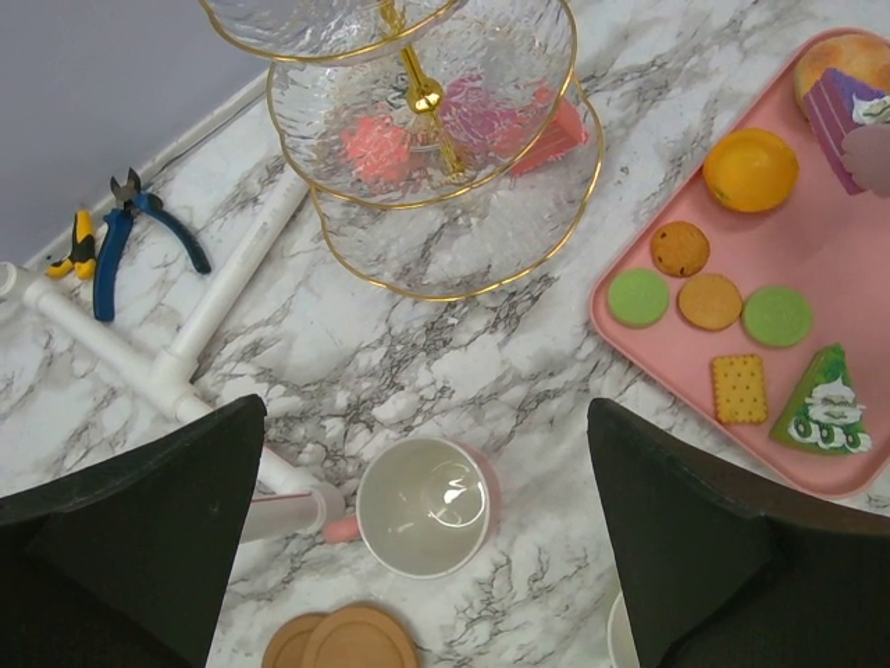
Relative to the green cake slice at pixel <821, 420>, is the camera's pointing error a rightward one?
No
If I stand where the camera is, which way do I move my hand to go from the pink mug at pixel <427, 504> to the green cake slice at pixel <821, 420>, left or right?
Right
